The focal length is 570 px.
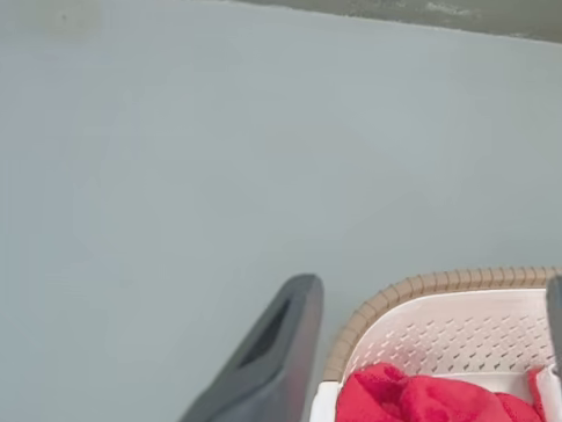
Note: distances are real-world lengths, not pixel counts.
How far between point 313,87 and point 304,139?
57 millimetres

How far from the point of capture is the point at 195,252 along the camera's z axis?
16.98 inches

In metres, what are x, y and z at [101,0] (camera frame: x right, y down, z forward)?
(-0.148, -0.178, 0.540)

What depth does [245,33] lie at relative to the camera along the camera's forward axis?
0.536 m

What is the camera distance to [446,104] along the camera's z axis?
1.692 ft

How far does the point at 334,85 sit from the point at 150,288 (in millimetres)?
237

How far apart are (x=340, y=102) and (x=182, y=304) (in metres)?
0.222

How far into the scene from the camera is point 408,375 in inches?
12.72

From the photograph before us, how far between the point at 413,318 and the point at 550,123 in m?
0.325

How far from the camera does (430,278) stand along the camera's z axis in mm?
277

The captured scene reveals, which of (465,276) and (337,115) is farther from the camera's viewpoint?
(337,115)

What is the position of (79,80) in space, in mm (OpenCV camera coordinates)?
(-154, -101, 498)

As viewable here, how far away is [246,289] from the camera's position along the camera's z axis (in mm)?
419

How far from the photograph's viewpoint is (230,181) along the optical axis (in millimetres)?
462

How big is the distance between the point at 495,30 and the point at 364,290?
32.2 centimetres

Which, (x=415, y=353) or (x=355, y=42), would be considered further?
(x=355, y=42)

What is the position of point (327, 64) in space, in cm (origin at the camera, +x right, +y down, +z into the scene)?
(4.3, -13.3, 52.7)

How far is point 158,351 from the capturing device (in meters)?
0.395

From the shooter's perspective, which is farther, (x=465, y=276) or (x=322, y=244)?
(x=322, y=244)

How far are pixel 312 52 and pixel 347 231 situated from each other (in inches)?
7.17

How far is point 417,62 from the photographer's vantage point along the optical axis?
538 mm
